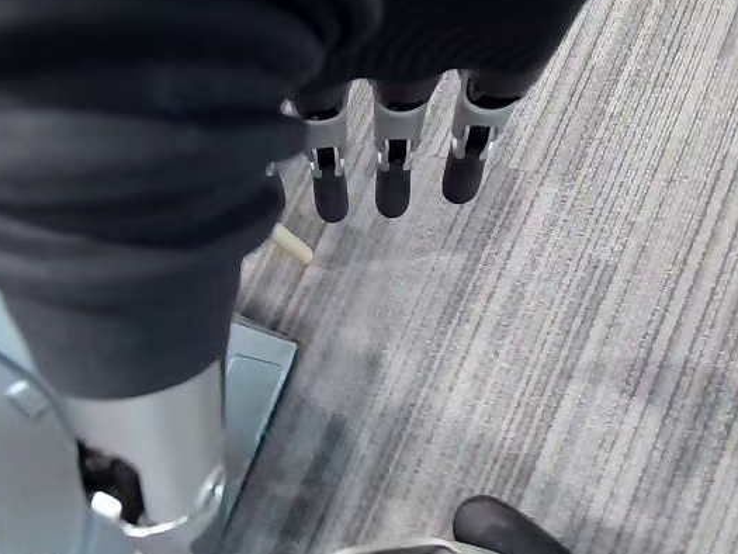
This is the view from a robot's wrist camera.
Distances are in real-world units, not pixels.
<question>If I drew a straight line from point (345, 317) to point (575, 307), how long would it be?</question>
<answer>About 0.262 m.</answer>
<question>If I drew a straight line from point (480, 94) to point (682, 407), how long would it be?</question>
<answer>About 0.461 m.</answer>
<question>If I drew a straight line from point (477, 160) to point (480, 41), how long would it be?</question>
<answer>About 0.080 m.</answer>
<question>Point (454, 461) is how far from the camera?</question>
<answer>About 0.493 m.</answer>
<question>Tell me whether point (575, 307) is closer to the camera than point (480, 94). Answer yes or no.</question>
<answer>No.</answer>
